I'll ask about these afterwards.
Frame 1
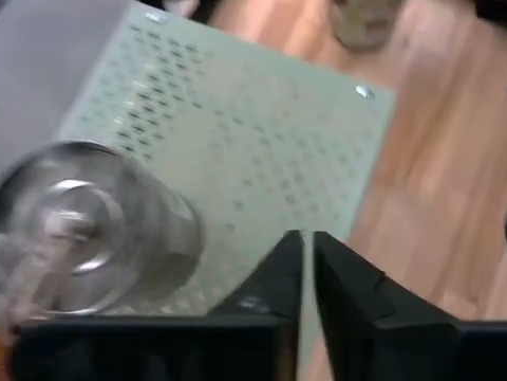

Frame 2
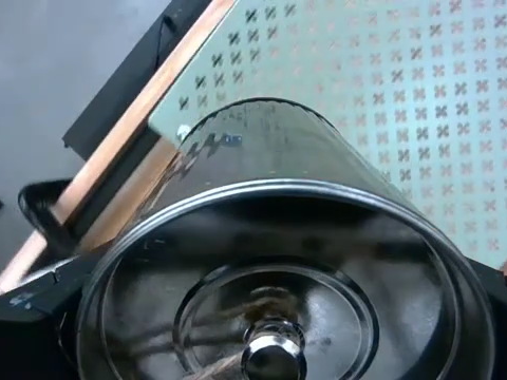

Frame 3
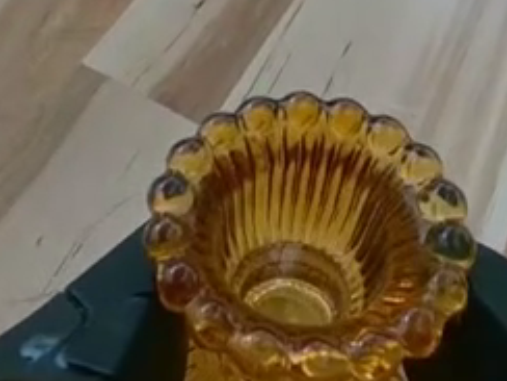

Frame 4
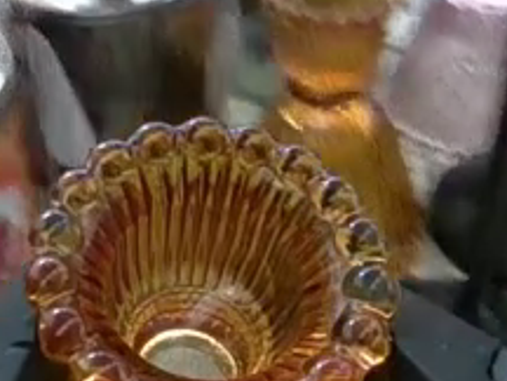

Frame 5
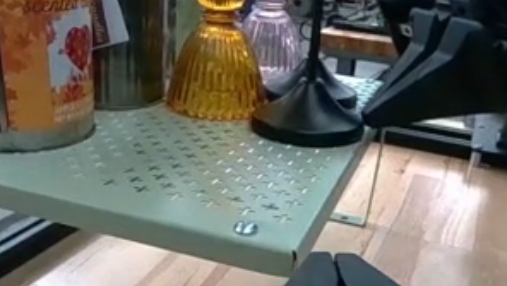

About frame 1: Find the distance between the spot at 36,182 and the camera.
Around 6.1 inches.
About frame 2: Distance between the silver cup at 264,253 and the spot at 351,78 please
Around 6.4 inches.
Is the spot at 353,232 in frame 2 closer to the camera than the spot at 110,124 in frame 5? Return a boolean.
True
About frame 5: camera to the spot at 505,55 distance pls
Around 11.9 inches.
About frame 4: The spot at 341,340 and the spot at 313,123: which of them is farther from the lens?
The spot at 313,123.
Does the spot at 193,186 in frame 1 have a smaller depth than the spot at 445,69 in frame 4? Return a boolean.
True
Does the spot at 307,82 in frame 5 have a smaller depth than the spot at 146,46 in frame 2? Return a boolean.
True
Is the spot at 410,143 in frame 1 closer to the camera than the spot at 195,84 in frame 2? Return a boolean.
False
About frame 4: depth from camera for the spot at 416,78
Around 11.7 inches.
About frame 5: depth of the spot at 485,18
Around 12.1 inches.
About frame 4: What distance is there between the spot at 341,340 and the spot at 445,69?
Around 8.8 inches.
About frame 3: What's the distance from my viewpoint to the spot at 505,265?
Around 3.2 inches.
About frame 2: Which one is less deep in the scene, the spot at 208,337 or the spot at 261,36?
The spot at 208,337.
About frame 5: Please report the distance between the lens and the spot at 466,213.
Around 21.6 inches.
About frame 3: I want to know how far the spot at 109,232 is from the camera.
Around 7.1 inches.
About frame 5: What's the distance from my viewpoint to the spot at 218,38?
Around 13.6 inches.
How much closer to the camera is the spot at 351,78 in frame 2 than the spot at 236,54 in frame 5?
5.7 inches.
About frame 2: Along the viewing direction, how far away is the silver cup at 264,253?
Around 2.8 inches.
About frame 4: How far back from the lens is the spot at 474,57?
Around 11.2 inches.
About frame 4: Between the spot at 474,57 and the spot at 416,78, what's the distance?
Around 0.9 inches.
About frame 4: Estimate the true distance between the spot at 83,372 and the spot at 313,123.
Around 6.5 inches.
